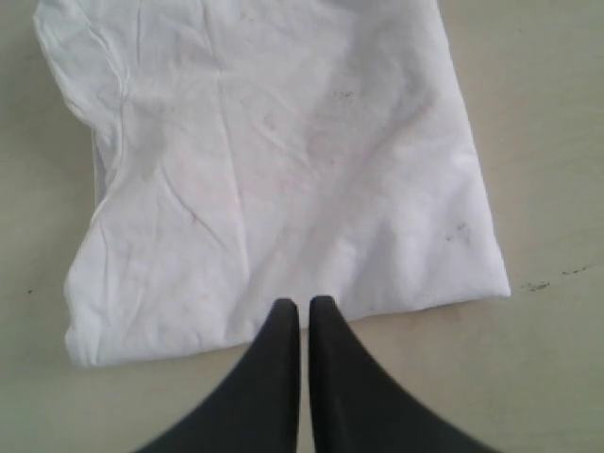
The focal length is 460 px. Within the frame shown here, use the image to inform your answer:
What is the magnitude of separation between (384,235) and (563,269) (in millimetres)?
81

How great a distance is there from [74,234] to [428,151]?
0.881 feet

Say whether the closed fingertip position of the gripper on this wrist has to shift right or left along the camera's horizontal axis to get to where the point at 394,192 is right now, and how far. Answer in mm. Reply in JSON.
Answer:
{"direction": "right", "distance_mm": 43}

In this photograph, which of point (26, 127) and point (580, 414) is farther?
point (26, 127)

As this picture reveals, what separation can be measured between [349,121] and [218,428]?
200mm

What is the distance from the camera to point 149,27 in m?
0.306

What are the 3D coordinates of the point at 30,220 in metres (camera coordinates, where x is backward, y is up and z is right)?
(-0.376, -0.012, -0.216)

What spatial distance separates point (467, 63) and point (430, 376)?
6.38 inches

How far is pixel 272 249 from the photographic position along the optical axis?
25.0 cm

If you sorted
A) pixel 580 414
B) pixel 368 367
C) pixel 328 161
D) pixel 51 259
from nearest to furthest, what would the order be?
pixel 368 367
pixel 580 414
pixel 328 161
pixel 51 259

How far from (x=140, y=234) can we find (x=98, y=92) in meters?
0.112

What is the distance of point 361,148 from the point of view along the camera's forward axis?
0.786 ft

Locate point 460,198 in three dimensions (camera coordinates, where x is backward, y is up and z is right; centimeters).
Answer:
(-21.3, 0.3, 7.3)

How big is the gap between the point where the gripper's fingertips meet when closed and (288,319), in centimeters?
2.1

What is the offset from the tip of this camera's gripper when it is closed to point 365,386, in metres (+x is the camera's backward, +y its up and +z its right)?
(0.043, 0.004, 0.009)

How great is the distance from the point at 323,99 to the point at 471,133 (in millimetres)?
80

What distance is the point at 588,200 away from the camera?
213mm

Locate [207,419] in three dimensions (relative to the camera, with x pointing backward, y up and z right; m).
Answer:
(-0.067, -0.031, -0.013)

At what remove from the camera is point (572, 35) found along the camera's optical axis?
232mm

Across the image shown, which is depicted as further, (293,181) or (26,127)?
(26,127)

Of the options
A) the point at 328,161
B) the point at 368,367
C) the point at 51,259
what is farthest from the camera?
the point at 51,259

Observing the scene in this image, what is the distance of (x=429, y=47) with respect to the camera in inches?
8.95

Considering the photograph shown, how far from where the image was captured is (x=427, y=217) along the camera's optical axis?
0.703 feet

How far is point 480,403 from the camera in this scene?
212 mm

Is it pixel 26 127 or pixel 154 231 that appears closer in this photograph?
pixel 154 231

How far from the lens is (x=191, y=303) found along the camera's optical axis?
0.254 m

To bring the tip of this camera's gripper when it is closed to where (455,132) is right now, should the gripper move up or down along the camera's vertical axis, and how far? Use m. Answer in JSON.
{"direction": "up", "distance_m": 0.068}
